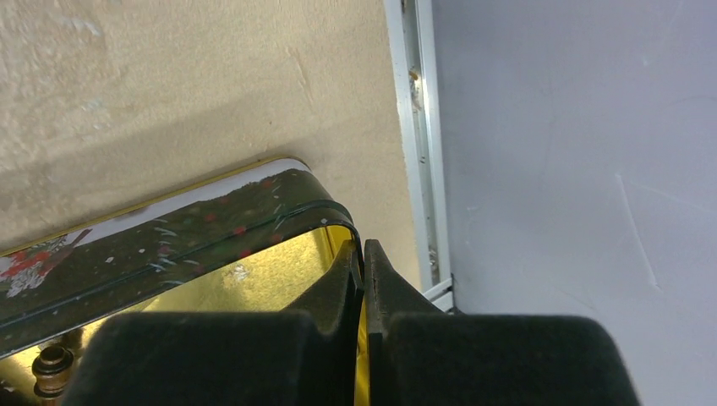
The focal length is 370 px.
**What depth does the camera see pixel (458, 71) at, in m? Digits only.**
0.217

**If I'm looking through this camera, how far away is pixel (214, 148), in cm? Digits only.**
15.1

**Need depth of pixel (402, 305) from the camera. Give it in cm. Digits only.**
8.1

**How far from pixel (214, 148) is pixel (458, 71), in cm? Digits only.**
14.6

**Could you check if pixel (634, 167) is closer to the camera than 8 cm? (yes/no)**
no

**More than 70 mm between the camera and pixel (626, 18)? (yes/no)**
yes

